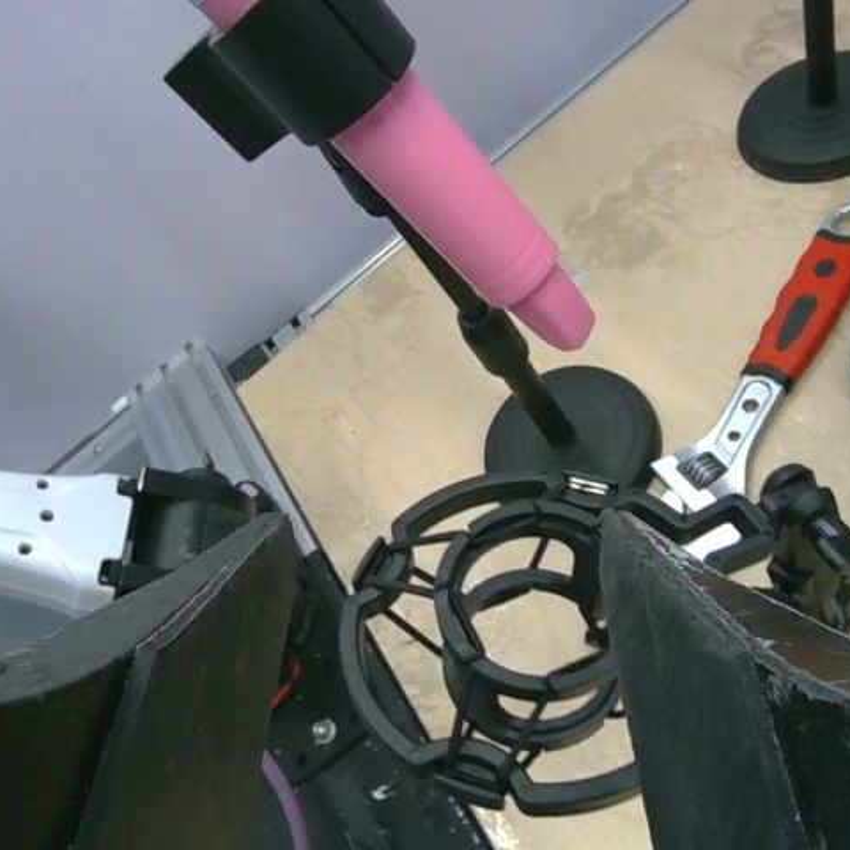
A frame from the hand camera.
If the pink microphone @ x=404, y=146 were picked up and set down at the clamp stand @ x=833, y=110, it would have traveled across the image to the right.
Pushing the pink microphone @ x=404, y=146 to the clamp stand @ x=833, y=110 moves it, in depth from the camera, farther
